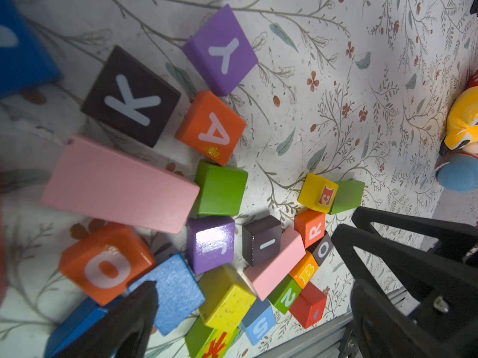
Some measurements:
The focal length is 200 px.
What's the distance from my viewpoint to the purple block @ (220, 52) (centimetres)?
~10.3 centimetres
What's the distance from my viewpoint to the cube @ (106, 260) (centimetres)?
~9.7 centimetres
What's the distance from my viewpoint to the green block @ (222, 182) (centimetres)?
~12.3 centimetres
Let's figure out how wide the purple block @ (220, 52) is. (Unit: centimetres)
~3.1 centimetres
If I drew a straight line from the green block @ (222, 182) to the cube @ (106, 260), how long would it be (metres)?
~0.067 metres
